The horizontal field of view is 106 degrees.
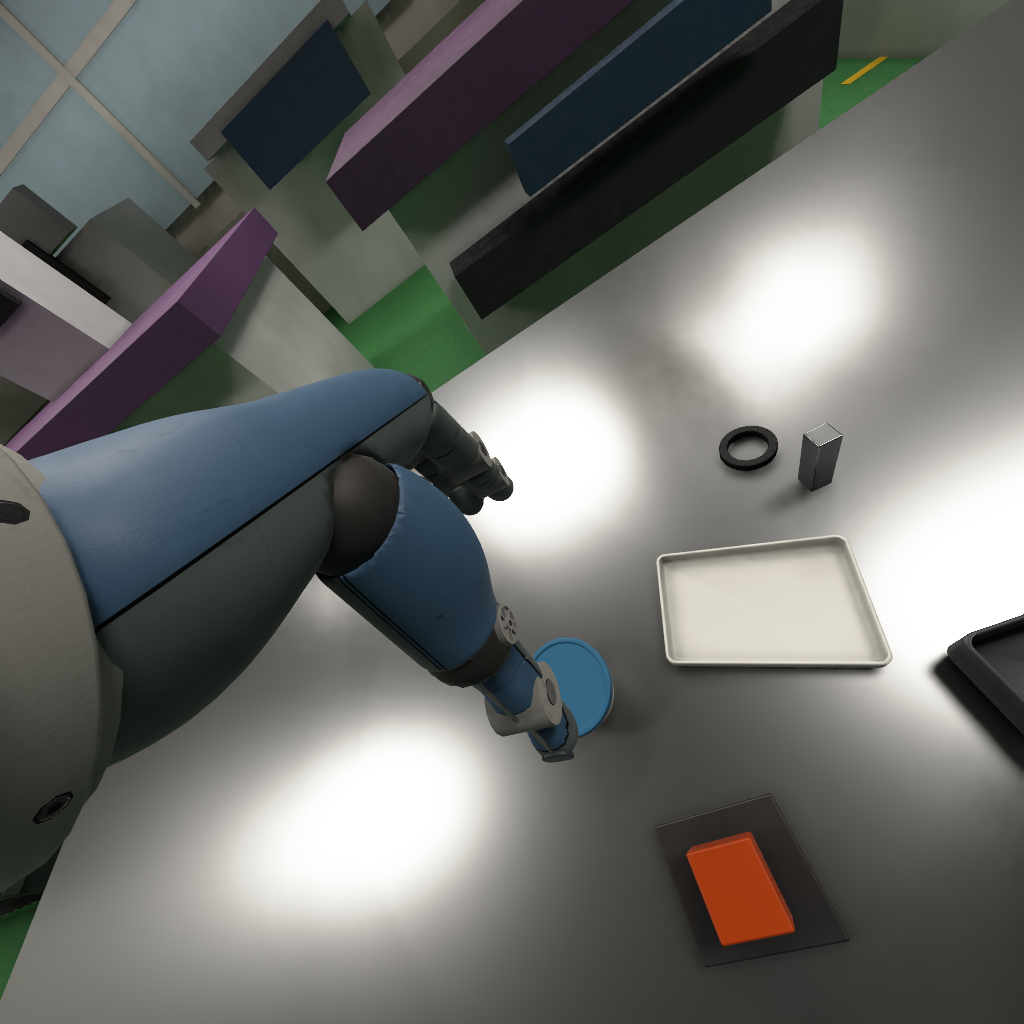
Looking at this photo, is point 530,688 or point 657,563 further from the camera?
point 657,563

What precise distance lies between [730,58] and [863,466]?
1.896 metres

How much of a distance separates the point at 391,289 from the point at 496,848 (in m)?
4.887

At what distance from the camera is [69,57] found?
3.313 m

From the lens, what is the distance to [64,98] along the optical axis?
11.355 feet

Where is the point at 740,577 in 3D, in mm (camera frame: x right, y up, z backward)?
(262, -75, -442)

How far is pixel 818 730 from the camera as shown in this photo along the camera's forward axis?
0.353 m

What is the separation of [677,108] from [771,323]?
56.99 inches

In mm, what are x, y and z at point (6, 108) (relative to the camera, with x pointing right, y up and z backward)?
(-4495, 3588, -3431)

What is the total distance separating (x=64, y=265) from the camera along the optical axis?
3.321 meters

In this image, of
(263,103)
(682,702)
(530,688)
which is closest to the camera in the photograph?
(530,688)

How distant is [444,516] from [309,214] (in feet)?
15.842

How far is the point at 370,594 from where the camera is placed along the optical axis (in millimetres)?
117

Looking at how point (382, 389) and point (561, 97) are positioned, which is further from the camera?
point (561, 97)

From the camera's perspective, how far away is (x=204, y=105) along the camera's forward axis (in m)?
3.669

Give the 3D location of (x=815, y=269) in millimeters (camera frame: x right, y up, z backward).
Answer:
(478, 382, -607)

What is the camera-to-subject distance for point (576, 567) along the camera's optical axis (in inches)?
21.78

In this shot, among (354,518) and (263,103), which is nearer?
(354,518)

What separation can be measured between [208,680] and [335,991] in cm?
64.0

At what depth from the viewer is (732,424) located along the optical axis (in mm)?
545

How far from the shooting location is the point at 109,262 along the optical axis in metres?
3.461

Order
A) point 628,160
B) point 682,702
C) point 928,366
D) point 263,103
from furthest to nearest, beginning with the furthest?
point 263,103 > point 628,160 > point 928,366 > point 682,702

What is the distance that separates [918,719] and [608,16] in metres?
2.045
